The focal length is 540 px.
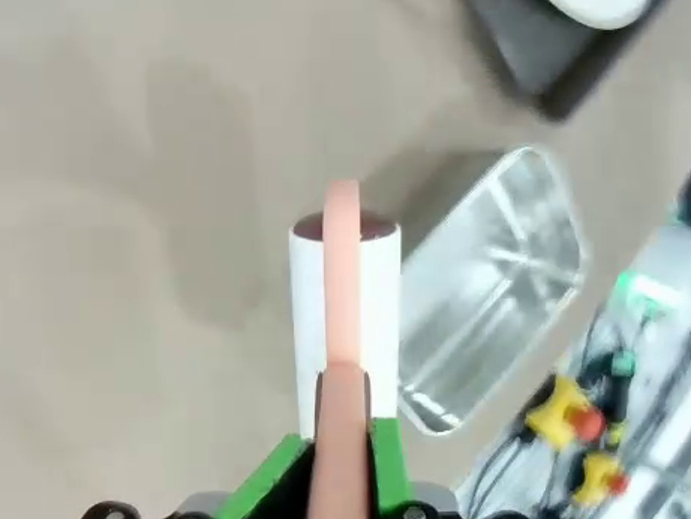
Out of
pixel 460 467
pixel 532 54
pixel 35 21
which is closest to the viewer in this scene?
pixel 35 21

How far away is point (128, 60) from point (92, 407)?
19.1 centimetres

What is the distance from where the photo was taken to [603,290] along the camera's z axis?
50.2 centimetres

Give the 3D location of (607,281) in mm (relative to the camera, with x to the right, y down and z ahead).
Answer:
(263, 18, 503)

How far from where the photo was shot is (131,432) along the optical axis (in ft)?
0.962

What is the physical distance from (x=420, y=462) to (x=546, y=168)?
0.817 ft

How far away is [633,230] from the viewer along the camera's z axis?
510 mm

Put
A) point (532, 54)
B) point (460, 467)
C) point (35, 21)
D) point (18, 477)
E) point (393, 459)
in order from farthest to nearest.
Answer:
point (460, 467) > point (532, 54) > point (18, 477) > point (35, 21) > point (393, 459)

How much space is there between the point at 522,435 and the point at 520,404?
267mm

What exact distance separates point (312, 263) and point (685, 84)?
1.860 feet

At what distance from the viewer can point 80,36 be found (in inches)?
9.40

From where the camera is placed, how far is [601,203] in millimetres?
471

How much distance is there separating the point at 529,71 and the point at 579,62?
5.7 cm

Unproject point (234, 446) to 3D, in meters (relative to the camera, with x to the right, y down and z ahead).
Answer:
(-0.071, 0.119, 0.330)

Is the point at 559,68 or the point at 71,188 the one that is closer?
the point at 71,188

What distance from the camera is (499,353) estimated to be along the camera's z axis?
0.377 meters

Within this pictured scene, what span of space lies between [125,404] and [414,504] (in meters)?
0.237

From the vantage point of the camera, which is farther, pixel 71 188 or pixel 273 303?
pixel 273 303

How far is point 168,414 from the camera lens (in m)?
0.304

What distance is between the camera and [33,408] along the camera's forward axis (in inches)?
10.28

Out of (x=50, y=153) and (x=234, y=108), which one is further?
(x=234, y=108)

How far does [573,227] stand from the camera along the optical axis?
0.370 metres

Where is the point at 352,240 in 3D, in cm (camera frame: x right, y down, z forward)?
(0.2, -0.6, 16.9)
